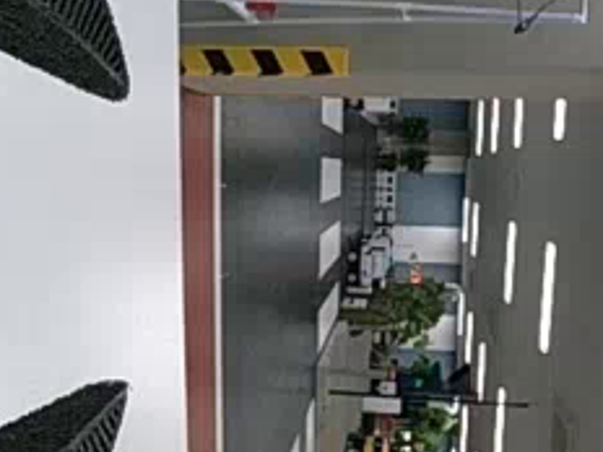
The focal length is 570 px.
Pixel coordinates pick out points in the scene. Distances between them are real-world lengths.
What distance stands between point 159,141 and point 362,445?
964.3 centimetres

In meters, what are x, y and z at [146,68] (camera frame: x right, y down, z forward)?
(-0.136, -0.139, 0.515)

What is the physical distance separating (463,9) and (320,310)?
214.00 inches

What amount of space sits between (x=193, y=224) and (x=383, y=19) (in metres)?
1.431

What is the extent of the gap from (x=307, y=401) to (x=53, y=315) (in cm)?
609.9

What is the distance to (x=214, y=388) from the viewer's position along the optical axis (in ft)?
10.515

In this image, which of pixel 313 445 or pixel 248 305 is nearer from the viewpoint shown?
pixel 248 305

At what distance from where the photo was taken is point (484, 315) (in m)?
9.033

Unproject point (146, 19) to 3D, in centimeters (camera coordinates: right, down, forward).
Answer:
(-13.5, -18.2, 51.2)

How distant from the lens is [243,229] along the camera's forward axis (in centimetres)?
367.2

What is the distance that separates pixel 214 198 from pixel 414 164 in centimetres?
727.4

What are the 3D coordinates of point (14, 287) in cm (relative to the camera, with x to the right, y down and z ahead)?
(-17.3, 3.7, 35.5)

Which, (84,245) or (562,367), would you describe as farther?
(562,367)

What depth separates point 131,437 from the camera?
1.646ft

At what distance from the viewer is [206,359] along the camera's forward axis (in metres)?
3.076

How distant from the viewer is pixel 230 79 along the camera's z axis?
2.486 metres

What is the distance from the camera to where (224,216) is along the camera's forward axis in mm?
3330

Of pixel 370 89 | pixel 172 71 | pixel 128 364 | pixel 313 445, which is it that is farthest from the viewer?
pixel 313 445

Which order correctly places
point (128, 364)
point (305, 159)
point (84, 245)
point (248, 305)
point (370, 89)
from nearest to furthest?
point (84, 245) → point (128, 364) → point (370, 89) → point (248, 305) → point (305, 159)

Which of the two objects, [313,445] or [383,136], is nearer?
[313,445]

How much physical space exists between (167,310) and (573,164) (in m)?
5.742

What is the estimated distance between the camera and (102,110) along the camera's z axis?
1.469 feet

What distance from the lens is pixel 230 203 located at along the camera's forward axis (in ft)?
11.133
